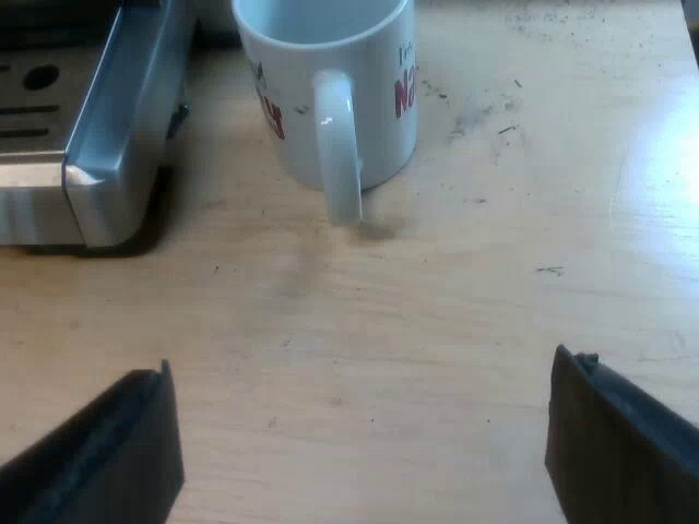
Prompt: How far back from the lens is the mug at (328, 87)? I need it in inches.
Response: 11.2 inches

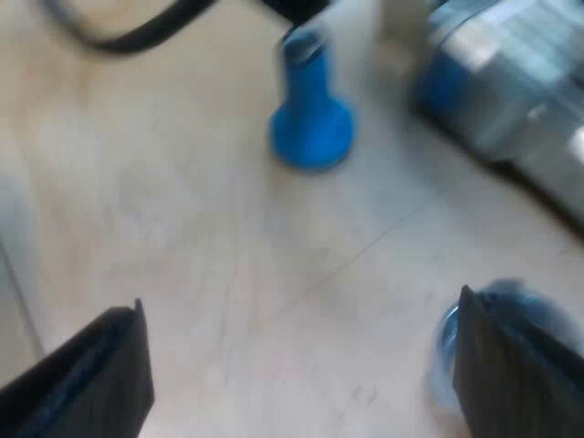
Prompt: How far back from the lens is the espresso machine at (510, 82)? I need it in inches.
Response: 10.5 inches

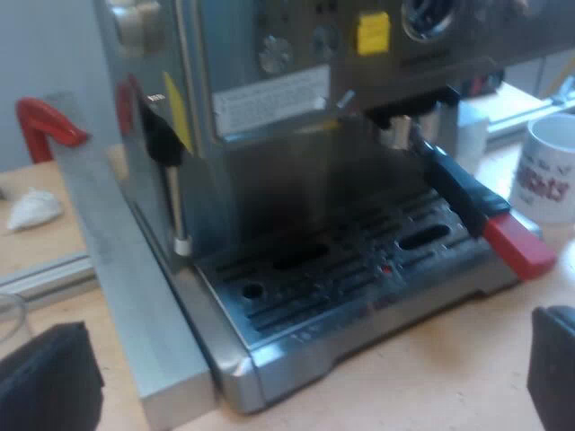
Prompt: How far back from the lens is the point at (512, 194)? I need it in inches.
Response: 24.6 inches

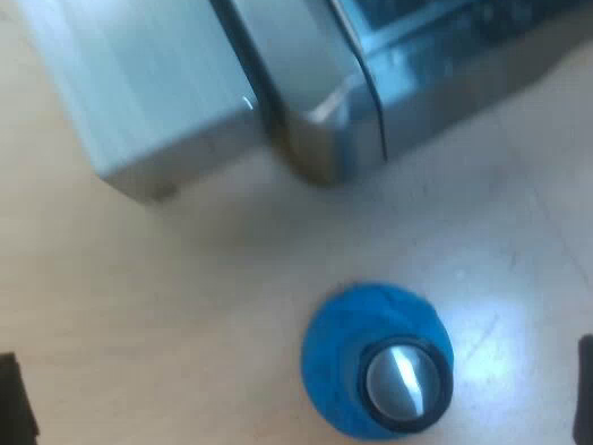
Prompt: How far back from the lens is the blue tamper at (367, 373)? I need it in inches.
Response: 5.8 inches

